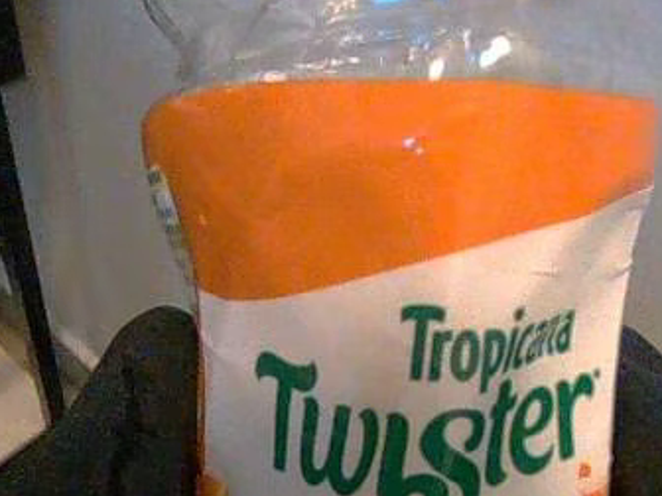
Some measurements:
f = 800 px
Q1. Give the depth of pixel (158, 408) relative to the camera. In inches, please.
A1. 2.7 inches

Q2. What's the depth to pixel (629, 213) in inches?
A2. 2.6 inches

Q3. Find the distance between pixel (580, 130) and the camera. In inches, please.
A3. 2.5 inches

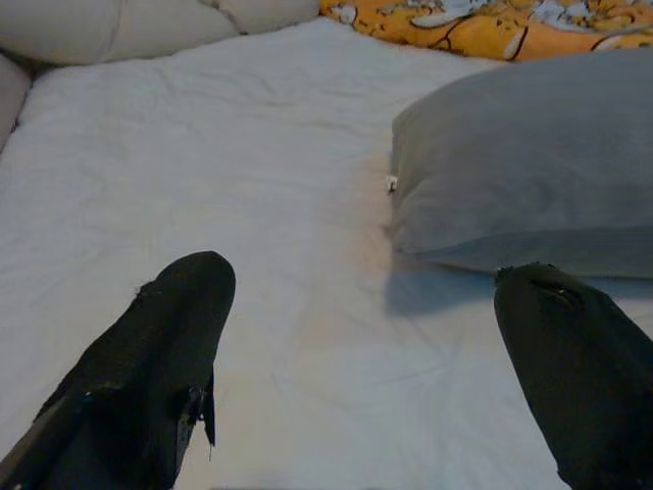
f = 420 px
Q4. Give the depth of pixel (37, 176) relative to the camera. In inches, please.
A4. 21.7 inches

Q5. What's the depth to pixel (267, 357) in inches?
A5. 12.5 inches

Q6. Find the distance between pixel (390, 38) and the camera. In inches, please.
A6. 35.7 inches

